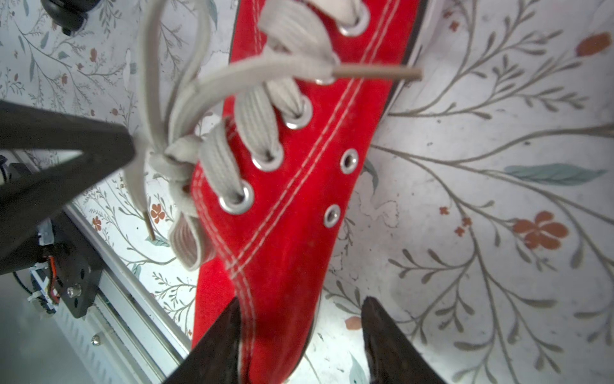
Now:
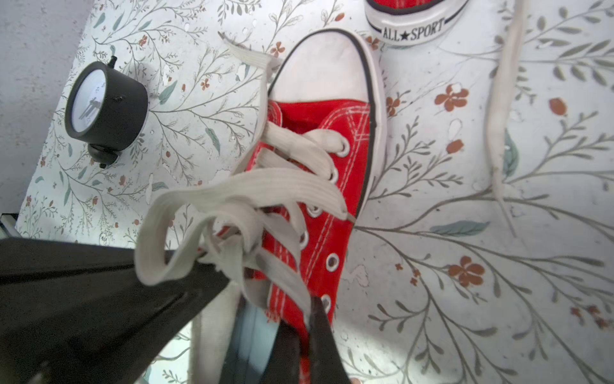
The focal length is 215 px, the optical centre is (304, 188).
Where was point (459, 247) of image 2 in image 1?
[541, 199]
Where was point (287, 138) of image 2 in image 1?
out of view
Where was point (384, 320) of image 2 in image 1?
[408, 267]
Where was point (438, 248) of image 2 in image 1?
[509, 195]
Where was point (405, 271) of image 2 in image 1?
[451, 217]
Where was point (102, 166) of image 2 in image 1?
[66, 32]
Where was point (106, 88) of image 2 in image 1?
out of view
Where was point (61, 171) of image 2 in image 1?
[20, 35]
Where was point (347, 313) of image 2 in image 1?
[362, 252]
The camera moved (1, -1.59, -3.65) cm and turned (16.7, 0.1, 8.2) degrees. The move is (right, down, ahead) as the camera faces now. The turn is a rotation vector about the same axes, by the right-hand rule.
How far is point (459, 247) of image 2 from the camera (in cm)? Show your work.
Same point in image 1: (541, 199)
Lens distortion: small
With the camera's turn undone = (541, 199) rotated by (-16.7, -0.1, -8.2) degrees = (552, 228)
Parallax in x = 552 − 459 = 93 px
Pixels from centre = 552 − 304 = 248 px
Depth = (focal length × move right − pixels from centre × move ahead) / parallax = (215 × 1 − 248 × (-3.65)) / 93 = (215 − (-905.2)) / 93 = 1120.2 / 93 = 12.0 cm
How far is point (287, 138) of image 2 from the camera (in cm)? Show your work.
Same point in image 1: out of view, so can't triangulate
Depth by eye ≈ 11.5 cm
